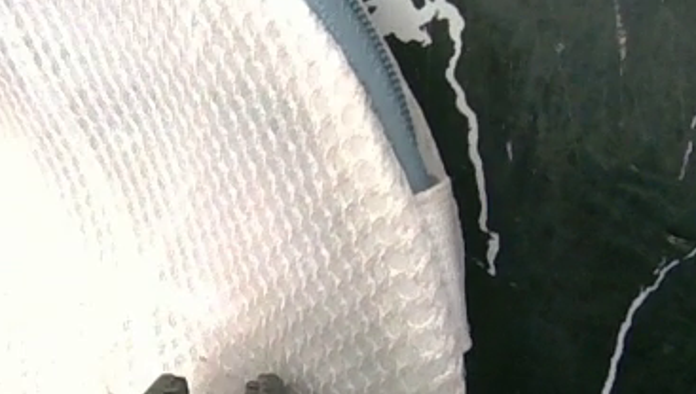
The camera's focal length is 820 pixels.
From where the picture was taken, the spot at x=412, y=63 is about 14.6 cm away.
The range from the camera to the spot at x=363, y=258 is 11.8 cm.
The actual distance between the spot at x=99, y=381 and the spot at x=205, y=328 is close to 3.1 cm.
